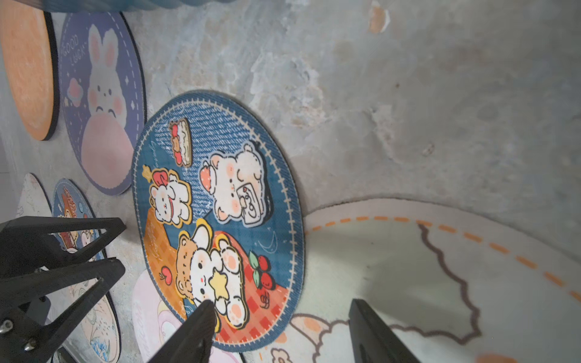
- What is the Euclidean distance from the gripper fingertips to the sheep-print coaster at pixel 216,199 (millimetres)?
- 83 millimetres
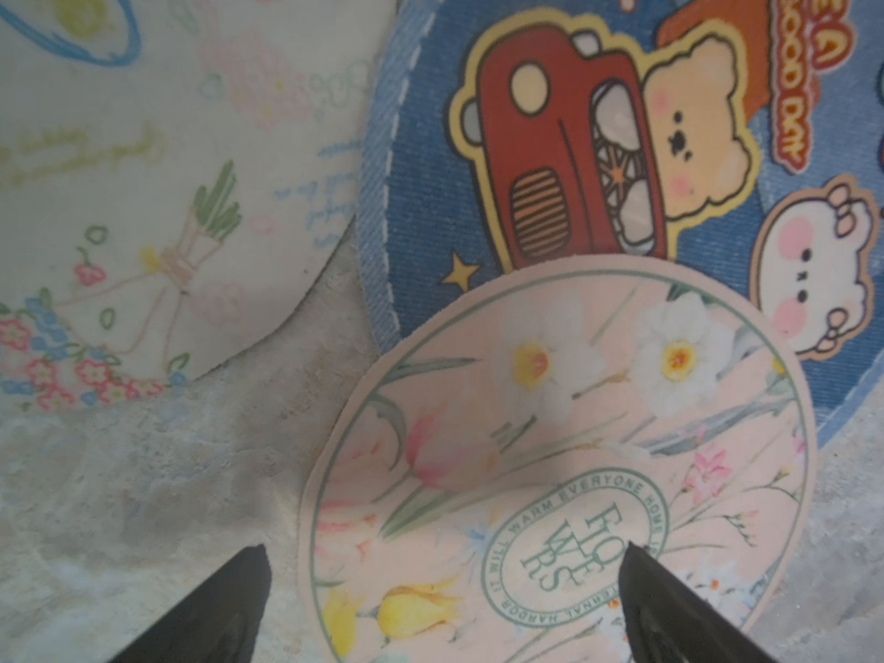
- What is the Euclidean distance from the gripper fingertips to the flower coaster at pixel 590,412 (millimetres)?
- 56 millimetres
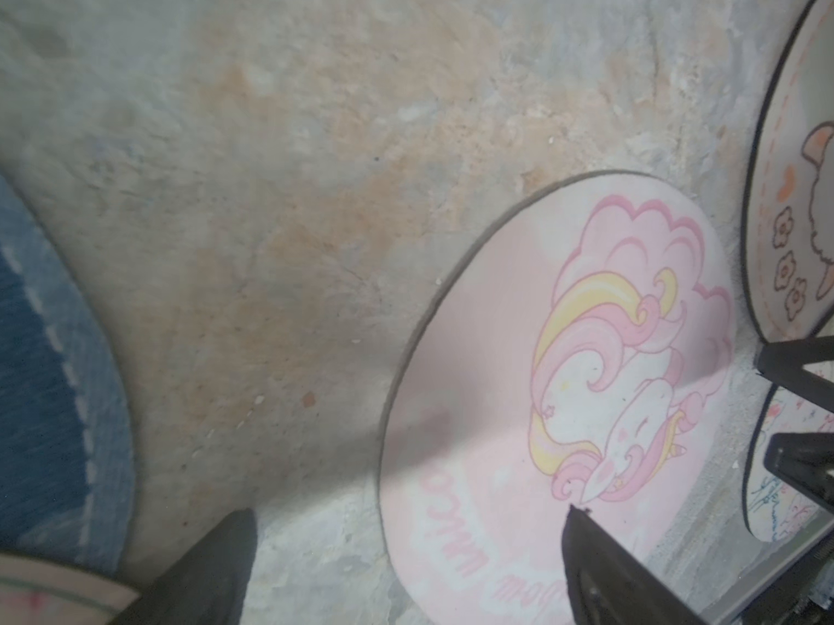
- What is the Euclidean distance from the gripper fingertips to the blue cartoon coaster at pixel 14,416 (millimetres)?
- 86 millimetres
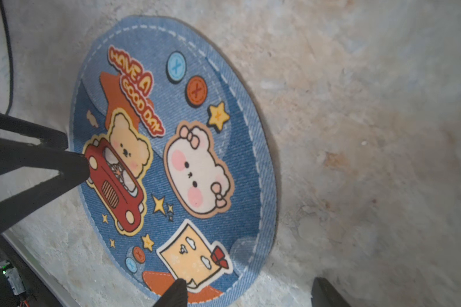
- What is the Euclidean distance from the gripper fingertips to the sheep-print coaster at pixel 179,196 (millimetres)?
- 66 millimetres
